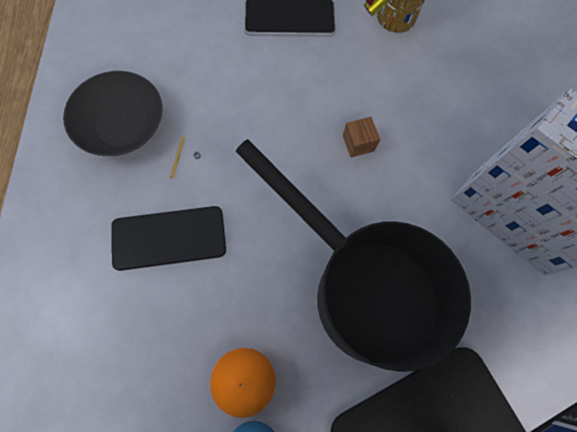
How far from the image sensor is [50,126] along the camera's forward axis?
62.6 cm

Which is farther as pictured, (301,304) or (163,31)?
(163,31)

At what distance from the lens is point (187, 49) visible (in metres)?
0.68

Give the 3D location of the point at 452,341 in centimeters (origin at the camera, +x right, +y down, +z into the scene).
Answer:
(18.5, 14.2, 46.6)

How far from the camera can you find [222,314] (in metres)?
0.55

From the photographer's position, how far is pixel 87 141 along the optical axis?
1.971ft

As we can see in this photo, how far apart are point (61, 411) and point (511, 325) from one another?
0.59 metres

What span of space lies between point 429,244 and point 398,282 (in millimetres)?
81

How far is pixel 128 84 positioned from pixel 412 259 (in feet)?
1.62

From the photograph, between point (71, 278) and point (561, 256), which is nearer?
point (561, 256)

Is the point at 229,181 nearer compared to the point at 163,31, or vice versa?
the point at 229,181

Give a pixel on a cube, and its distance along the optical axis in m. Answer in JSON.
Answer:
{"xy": [361, 137], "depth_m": 0.592}

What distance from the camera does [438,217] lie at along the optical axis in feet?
1.97

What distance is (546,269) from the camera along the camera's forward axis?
563mm

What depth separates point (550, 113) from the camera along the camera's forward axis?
1.347ft

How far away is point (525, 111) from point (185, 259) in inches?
22.57

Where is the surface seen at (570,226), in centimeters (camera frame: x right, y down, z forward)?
(32.2, 1.2, 47.1)

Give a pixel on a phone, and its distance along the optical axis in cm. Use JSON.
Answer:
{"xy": [168, 238], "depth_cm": 57.1}

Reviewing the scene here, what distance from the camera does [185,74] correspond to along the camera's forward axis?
66.1 centimetres

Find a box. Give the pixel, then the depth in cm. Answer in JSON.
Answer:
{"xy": [532, 190], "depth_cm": 47.2}
